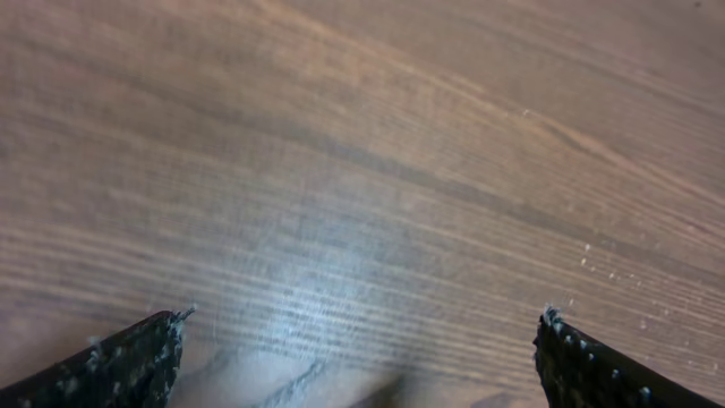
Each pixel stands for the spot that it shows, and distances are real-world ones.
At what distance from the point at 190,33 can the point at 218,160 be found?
63mm

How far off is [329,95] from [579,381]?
0.475 ft

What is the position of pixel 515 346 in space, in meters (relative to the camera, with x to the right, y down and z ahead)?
(0.066, 0.061, 0.159)

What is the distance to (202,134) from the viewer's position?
0.142 metres

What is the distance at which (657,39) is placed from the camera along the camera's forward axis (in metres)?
0.366

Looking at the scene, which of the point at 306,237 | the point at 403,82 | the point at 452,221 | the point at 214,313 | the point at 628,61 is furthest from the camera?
the point at 628,61

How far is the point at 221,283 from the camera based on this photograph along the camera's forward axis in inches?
4.87

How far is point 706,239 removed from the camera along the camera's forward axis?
0.253 m

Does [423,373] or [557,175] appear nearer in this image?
[423,373]

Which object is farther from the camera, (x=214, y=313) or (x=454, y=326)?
(x=454, y=326)

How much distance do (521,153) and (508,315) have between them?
9.6 centimetres

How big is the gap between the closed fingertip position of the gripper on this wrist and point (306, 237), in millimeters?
55

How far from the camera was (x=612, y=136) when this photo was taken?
10.18 inches

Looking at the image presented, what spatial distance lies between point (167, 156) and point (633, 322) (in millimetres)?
237

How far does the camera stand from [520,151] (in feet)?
0.694

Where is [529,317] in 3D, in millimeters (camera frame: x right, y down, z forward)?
(75, 52, 168)

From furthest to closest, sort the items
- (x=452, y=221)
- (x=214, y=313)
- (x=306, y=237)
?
(x=452, y=221) > (x=306, y=237) > (x=214, y=313)

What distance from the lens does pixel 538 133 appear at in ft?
0.739

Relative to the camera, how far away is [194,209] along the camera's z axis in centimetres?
13.0

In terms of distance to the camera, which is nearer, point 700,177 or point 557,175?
point 557,175

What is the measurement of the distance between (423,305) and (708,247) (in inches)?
9.28

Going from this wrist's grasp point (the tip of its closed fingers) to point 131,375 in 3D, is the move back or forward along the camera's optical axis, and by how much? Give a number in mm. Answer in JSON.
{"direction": "back", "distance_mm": 19}

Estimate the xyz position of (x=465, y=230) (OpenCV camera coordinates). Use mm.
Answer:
(47, 12, 173)

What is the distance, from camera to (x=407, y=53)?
0.680 feet

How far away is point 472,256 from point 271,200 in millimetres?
93

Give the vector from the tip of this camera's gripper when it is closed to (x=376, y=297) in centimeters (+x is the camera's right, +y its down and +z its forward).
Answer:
(0.6, 0.2, 4.8)

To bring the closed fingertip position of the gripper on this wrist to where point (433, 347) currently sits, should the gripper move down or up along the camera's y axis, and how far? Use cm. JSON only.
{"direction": "down", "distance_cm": 2.2}
